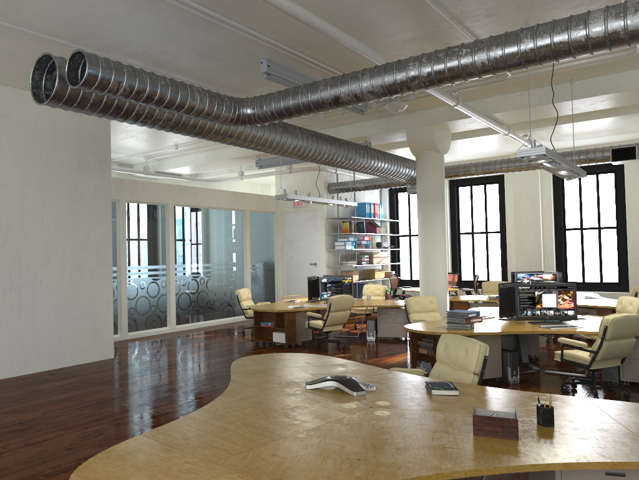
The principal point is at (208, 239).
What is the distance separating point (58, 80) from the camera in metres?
5.40

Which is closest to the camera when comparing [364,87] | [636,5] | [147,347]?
[636,5]

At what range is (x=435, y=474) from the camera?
2.60 meters

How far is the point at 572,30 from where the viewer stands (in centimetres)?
449

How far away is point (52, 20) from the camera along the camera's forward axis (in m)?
6.19

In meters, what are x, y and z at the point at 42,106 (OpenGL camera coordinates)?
(-2.69, 2.15, -8.95)

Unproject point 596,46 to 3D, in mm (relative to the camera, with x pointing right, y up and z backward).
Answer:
(3116, 1554, -4452)

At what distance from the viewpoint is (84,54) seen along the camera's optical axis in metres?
5.07

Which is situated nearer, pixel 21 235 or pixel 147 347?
pixel 21 235

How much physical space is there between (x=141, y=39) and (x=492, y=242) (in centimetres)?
1956

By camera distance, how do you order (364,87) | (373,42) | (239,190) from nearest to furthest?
(364,87) → (373,42) → (239,190)

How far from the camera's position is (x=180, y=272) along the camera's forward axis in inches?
528

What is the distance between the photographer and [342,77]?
591 cm

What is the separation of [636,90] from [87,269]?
29.7 feet

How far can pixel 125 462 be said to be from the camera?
2813 mm

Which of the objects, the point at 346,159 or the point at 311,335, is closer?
the point at 346,159

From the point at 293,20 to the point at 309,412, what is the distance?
14.8 feet

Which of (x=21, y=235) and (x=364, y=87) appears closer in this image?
(x=364, y=87)

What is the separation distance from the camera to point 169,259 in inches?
515

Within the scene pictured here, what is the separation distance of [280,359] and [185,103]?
2899mm

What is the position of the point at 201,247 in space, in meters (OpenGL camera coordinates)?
(-0.18, -0.20, -14.03)

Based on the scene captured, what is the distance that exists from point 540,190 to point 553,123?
440 cm

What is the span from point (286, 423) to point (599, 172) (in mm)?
15071
